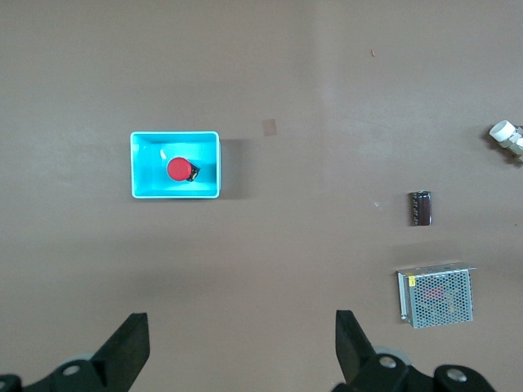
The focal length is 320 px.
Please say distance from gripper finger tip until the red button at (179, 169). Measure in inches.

15.0 in.

